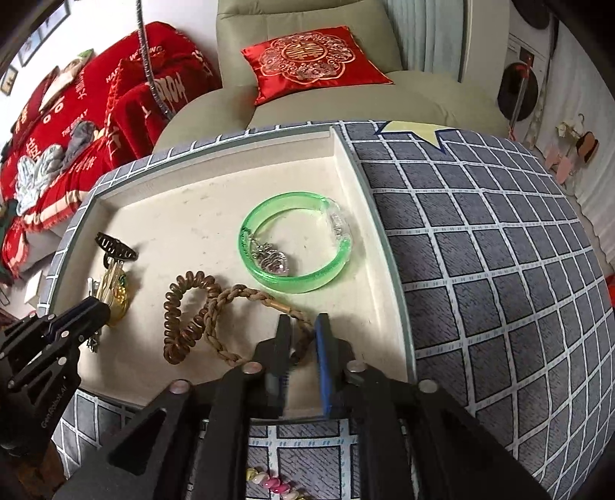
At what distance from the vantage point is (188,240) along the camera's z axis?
176mm

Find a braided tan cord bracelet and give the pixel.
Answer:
(239, 290)

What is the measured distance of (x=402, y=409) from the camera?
6.0 centimetres

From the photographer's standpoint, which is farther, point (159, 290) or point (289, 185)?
point (289, 185)

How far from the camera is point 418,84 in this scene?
502mm

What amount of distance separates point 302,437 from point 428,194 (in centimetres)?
20.1

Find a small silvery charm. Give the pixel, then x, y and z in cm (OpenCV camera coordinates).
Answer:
(271, 262), at (-1.8, 0.0, 14.3)

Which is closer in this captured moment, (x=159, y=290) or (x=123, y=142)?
(x=159, y=290)

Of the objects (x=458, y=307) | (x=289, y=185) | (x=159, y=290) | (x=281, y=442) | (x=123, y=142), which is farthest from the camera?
(x=123, y=142)

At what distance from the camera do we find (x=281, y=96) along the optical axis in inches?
21.45

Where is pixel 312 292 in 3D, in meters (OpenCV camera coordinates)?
(0.007, 0.018, 0.143)

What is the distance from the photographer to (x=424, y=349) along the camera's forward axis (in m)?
0.117

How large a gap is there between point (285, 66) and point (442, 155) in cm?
59.4

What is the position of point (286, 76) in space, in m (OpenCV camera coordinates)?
(-0.042, -0.531, 0.520)

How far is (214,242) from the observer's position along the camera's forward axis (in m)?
0.171

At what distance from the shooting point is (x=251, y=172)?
20.9 centimetres

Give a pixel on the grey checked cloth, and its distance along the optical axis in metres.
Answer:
(480, 250), 0.143 metres

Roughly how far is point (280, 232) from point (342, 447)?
0.145m

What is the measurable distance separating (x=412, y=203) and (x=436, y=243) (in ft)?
0.133

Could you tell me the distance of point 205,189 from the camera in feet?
0.679
